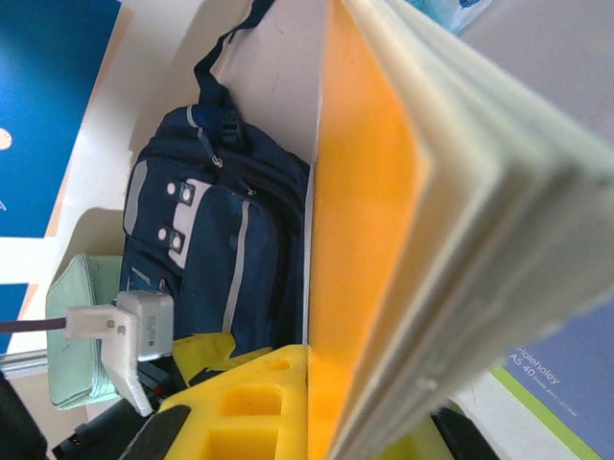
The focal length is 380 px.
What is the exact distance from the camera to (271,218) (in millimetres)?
325

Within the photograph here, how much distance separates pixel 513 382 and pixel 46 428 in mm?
922

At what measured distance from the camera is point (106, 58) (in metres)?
0.476

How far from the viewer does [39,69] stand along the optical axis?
451 mm

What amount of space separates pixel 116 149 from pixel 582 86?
58.1 cm

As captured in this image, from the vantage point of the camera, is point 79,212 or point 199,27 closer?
point 199,27

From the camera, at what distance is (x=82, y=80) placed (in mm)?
482

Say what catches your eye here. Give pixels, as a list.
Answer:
- orange-covered book (365, 240)

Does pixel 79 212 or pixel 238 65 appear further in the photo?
pixel 79 212

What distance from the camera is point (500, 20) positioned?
0.872ft

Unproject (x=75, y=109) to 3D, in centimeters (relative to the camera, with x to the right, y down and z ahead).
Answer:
(-31.1, -16.3, 50.5)

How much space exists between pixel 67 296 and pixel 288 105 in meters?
0.517

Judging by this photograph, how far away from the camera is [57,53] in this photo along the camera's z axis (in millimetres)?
446

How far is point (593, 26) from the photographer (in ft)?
0.752

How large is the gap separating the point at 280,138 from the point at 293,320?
0.681 ft

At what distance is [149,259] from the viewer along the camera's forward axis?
1.631 ft

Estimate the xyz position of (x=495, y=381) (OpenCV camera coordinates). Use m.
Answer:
(0.131, 0.105, 0.258)

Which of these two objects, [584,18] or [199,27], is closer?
[584,18]
